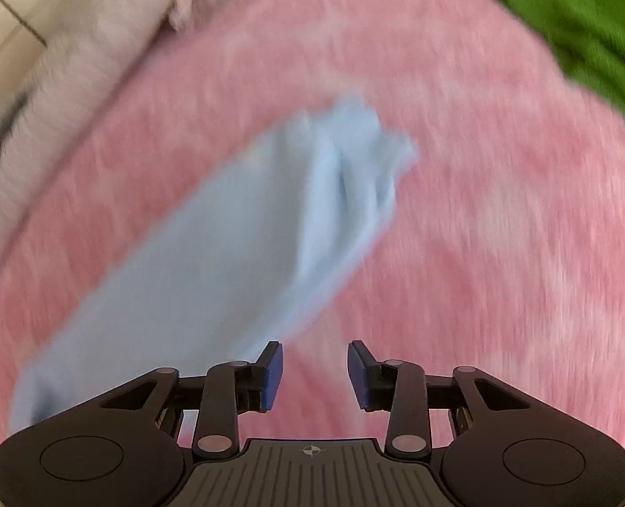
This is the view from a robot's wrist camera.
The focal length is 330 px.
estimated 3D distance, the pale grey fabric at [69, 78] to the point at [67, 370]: 15.6 in
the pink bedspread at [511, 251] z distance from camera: 7.9 in
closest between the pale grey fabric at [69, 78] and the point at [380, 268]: The point at [380, 268]
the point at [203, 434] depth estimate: 2.3 in
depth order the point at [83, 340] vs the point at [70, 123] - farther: The point at [70, 123]
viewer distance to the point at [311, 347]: 8.7 in
